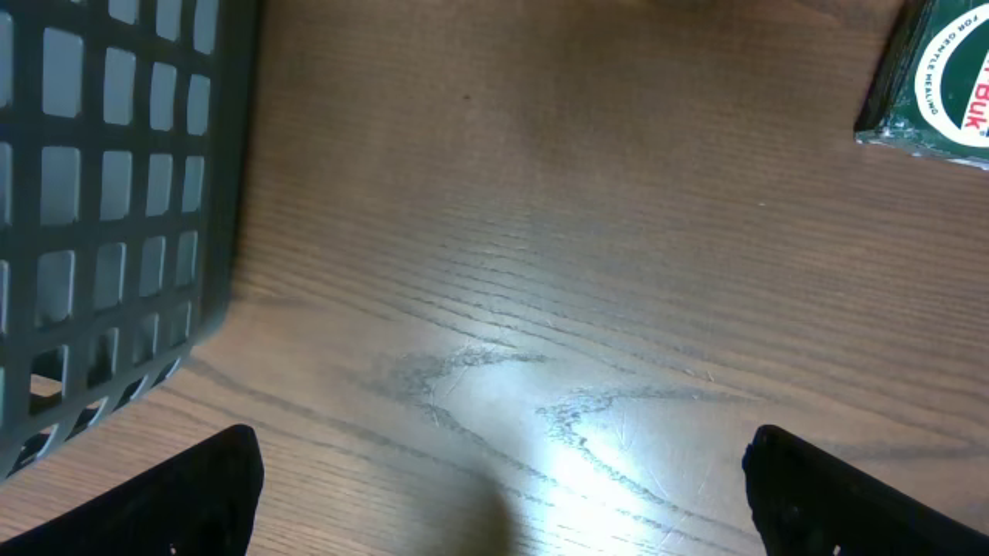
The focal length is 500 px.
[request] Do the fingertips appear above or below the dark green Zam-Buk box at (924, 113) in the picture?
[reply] In the picture, the fingertips are below the dark green Zam-Buk box at (924, 113).
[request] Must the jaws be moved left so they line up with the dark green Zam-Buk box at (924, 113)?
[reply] No.
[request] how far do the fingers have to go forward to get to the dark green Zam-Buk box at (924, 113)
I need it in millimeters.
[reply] The dark green Zam-Buk box at (924, 113) lies ahead of the gripper tips, along the gripper axis, by 146 millimetres.
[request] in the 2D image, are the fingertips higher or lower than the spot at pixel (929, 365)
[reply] The fingertips are lower in the 2D image.
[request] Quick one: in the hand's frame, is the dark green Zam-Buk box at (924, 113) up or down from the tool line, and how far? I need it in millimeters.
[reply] The TCP, moving up or down in the end effector's frame to center on the dark green Zam-Buk box at (924, 113), needs to go 43 millimetres up.
